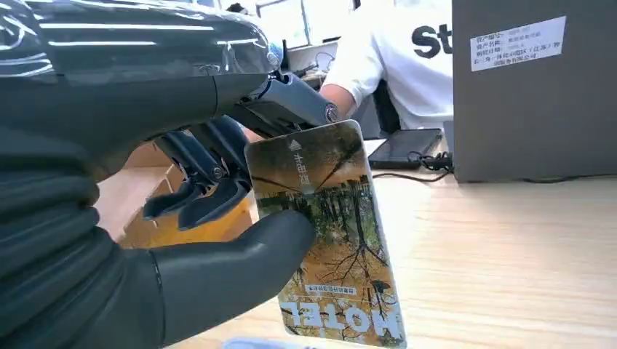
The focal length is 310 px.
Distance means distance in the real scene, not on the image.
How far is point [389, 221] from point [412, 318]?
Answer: 127 mm
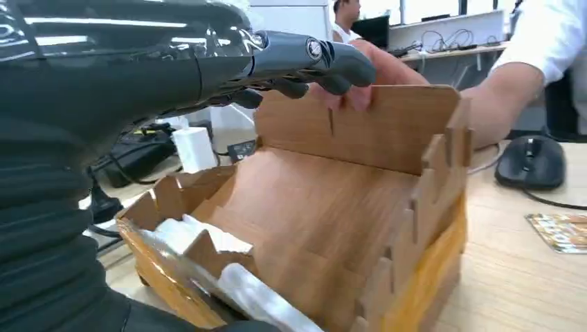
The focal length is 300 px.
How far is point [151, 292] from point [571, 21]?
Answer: 645 mm
